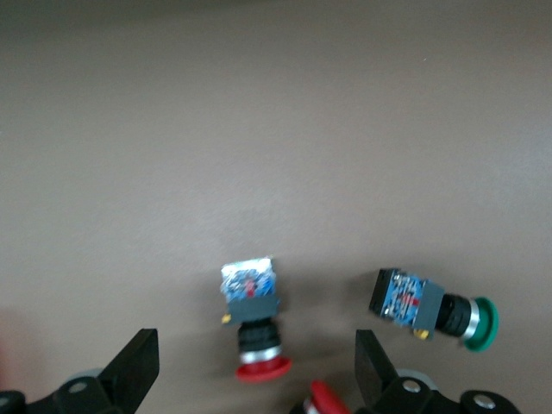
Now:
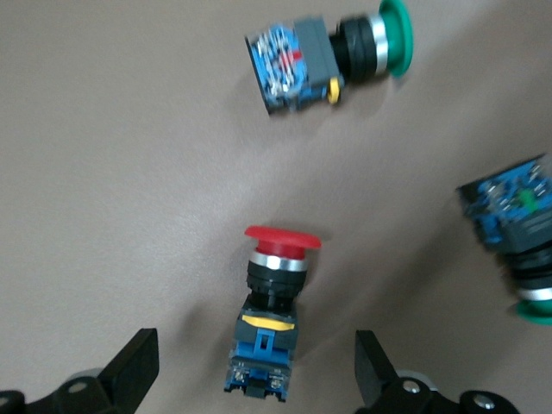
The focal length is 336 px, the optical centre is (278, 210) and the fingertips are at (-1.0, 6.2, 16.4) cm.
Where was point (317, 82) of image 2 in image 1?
[417, 326]
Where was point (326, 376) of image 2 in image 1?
out of view
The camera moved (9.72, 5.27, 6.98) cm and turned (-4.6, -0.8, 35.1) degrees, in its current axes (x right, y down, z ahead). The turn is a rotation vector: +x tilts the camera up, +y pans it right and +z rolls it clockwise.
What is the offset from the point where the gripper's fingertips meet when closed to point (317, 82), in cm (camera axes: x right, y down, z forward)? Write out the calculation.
In image 1: (417, 326)
Lens distortion: small
Corrected for the turn = (417, 326) rotated by (4.6, 0.8, -35.1) degrees = (454, 198)
Shift in x = 454 - 317 = 137 px
Pixels from centre = 454 - 278 = 176 px
Depth = (focal length · move right - pixels from centre · move ahead) / shift = (336 · 9.72 - 176 · 6.98) / 137 = (3265.92 - 1228.48) / 137 = 2037.44 / 137 = 14.9 cm
Right of the camera = (x - centre x) · depth / focal length = (317 - 278) · 14.9 / 336 = 1.7 cm
Down from the camera = (y - centre y) · depth / focal length = (82 - 210) · 14.9 / 336 = -5.7 cm
Offset = (right, down, depth) - fingertips = (1.7, -5.7, 14.9) - (-1.0, 6.2, 16.4) = (2.7, -11.9, -1.5) cm
Between the fingers? no
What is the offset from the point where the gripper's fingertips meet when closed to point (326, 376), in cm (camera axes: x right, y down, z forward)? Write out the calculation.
In image 1: out of view, so can't triangulate
Depth ≈ 18.0 cm
Right of the camera = (x - centre x) · depth / focal length = (326 - 278) · 18.0 / 336 = 2.6 cm
Down from the camera = (y - centre y) · depth / focal length = (376 - 210) · 18.0 / 336 = 8.9 cm
Offset = (right, down, depth) - fingertips = (2.6, 8.9, 18.0) - (-1.0, 6.2, 16.4) = (3.6, 2.7, 1.6) cm
Between the fingers? no
